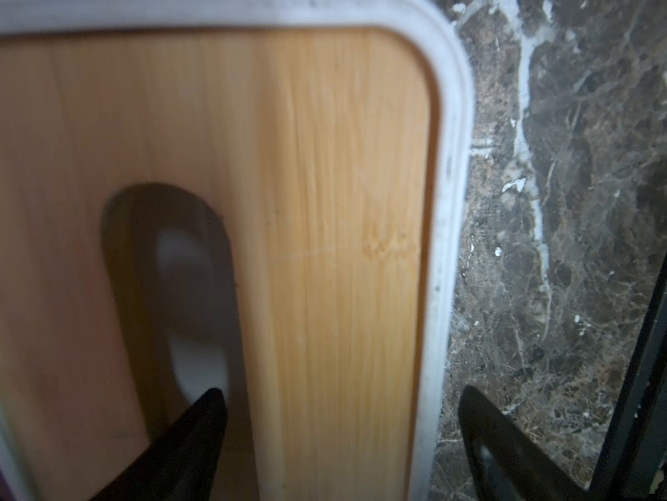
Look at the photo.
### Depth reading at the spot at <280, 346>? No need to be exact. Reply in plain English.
Depth: 7 cm.

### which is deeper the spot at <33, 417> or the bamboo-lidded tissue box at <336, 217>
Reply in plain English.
The more distant is the spot at <33, 417>.

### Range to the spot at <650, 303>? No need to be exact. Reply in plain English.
Approximately 18 cm.

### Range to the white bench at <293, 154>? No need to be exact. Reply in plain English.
There isn't a white bench in this view.

